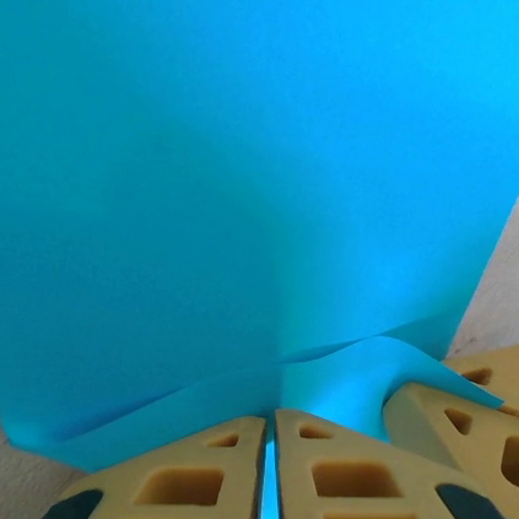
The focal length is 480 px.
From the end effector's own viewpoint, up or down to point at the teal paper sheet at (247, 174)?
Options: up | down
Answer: up
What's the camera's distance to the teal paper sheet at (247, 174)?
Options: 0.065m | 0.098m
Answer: 0.065m
